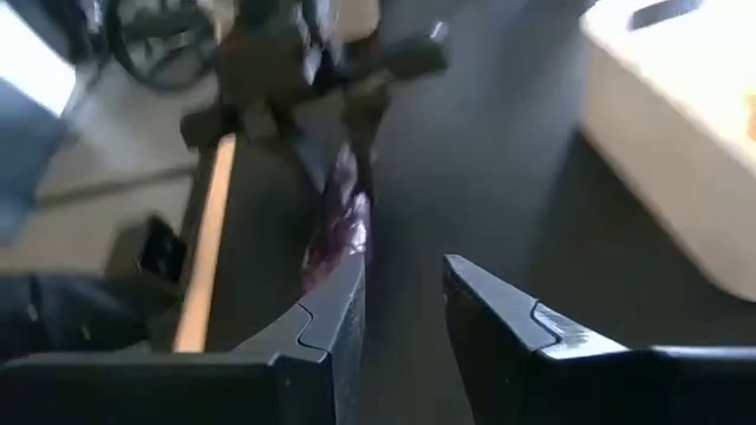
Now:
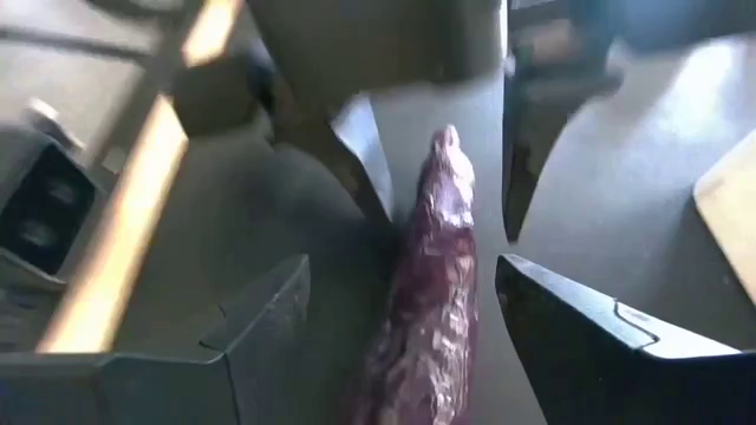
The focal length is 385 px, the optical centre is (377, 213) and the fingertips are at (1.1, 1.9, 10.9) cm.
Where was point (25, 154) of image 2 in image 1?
[145, 231]
